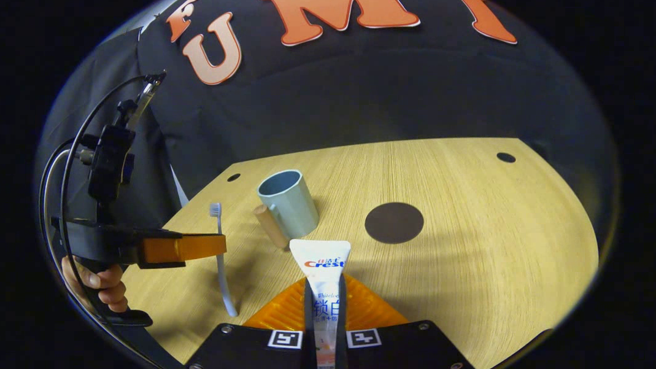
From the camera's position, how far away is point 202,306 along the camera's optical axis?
20.4 centimetres

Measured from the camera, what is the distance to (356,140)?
587mm

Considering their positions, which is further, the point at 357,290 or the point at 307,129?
the point at 307,129

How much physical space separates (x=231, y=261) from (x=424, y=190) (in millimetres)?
381

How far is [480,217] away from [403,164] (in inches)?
9.12

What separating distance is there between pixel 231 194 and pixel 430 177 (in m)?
0.530

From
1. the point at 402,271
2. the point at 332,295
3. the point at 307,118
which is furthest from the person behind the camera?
the point at 307,118

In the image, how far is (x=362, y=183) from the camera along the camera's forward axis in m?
0.402

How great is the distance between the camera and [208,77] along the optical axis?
0.525 m

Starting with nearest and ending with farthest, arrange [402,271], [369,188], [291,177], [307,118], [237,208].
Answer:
[402,271]
[291,177]
[369,188]
[237,208]
[307,118]

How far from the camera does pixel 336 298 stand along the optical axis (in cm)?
10.3

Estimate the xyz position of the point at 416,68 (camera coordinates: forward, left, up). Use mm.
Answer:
(363, -221, 329)

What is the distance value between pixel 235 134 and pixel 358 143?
0.485 metres

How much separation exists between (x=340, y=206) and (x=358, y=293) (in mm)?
249

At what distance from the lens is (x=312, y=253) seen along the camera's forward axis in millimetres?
138

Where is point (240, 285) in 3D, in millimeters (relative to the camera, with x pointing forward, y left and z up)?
(237, 132, -173)

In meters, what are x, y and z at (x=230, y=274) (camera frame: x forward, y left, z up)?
(0.262, 0.162, -0.167)

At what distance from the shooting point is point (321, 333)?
78mm

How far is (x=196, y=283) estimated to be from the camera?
250 mm

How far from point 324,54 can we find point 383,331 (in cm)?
58.3

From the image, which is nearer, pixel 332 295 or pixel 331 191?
pixel 332 295

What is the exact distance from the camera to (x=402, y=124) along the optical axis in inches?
19.70

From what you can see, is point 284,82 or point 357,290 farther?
point 284,82
